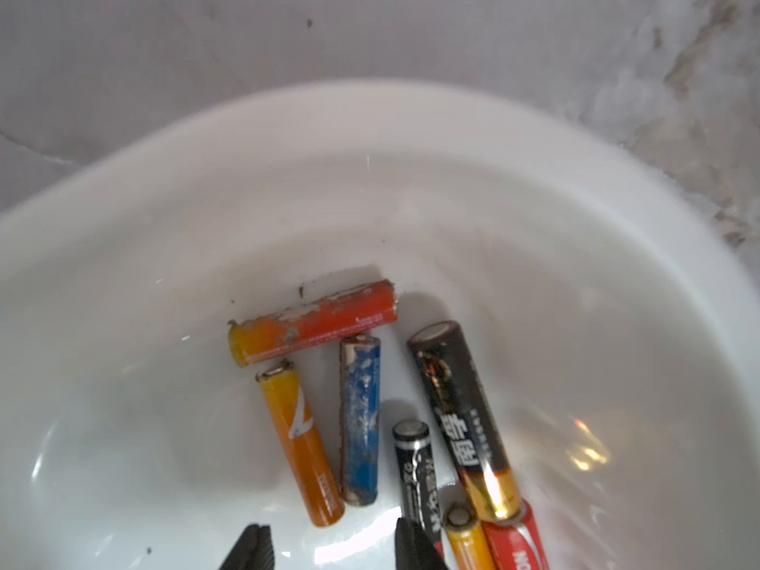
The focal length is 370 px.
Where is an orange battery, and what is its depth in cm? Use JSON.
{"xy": [281, 385], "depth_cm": 10.1}
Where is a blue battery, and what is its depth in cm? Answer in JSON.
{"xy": [359, 351], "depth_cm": 9.5}
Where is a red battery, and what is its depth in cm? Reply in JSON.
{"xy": [516, 547], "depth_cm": 10.1}
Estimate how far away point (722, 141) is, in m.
0.095
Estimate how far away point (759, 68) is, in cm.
9.2
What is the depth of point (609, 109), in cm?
9.4
